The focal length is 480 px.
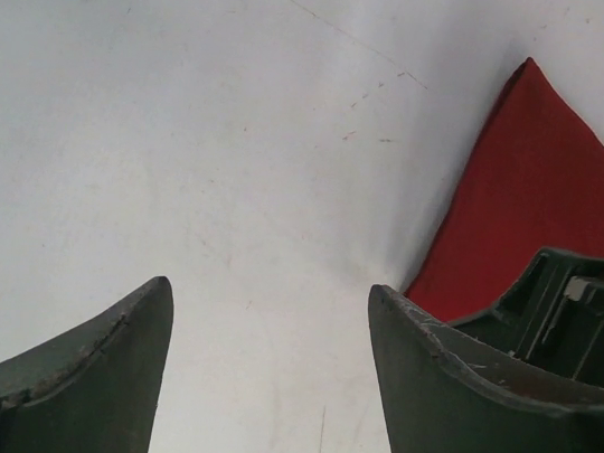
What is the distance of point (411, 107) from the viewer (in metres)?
0.35

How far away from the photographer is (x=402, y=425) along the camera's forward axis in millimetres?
110

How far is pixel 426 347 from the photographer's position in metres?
0.10

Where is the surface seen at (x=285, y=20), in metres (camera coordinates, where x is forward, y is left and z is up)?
(0.296, 0.010, 0.125)

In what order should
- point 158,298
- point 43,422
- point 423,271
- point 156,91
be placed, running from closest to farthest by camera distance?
1. point 43,422
2. point 158,298
3. point 156,91
4. point 423,271

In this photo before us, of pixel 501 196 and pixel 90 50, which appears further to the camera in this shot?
pixel 501 196

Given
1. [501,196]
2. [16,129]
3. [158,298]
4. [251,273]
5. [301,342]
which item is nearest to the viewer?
[158,298]

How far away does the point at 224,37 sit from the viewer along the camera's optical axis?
0.913 feet

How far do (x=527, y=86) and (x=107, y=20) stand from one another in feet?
1.02

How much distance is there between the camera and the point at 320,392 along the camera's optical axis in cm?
32.9

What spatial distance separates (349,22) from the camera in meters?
0.32

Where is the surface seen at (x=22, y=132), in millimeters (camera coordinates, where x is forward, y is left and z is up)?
(232, 140, 47)

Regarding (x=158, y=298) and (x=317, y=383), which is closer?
(x=158, y=298)

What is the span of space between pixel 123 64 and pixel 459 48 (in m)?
0.24

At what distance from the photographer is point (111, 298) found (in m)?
0.26

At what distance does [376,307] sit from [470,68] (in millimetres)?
291

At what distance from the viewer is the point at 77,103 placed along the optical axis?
243mm

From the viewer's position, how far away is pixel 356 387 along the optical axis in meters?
0.34

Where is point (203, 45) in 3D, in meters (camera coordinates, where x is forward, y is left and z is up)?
(0.273, 0.057, 0.103)

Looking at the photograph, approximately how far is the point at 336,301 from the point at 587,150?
0.901ft

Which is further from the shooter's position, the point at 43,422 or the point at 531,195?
the point at 531,195

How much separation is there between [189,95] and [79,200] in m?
0.08

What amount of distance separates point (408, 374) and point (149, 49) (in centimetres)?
22.6
